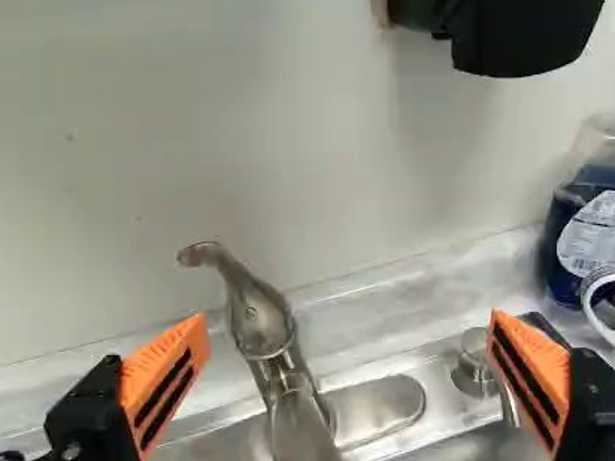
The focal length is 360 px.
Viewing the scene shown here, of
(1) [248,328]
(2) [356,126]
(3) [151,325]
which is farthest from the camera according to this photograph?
(3) [151,325]

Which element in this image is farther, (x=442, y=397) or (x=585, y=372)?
(x=442, y=397)

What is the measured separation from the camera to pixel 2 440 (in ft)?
1.303

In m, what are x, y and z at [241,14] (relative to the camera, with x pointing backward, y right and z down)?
(-0.252, -0.044, -0.148)

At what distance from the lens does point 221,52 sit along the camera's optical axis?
0.864ft

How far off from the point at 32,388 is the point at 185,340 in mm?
326

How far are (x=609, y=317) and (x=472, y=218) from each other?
17.9 cm

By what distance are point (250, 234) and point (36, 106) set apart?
182 millimetres

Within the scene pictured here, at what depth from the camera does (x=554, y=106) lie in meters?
0.329

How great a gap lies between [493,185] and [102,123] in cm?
36.6

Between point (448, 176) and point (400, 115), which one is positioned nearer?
point (400, 115)

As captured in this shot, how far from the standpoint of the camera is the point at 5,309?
35.1 centimetres

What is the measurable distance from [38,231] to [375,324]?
33.8 centimetres

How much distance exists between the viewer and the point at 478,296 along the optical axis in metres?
0.425

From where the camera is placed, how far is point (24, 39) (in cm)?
24.2

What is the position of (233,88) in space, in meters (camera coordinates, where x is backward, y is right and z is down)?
(-0.278, -0.055, -0.107)

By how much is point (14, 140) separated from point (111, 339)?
21.4 centimetres

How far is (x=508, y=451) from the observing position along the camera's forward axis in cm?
35.4

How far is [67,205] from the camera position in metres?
0.307

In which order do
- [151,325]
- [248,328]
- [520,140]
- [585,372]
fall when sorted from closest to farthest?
[585,372] < [248,328] < [520,140] < [151,325]

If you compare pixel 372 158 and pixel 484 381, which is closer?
pixel 372 158

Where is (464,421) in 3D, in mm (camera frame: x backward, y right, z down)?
(-343, 160, 195)

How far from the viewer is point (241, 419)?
384 millimetres
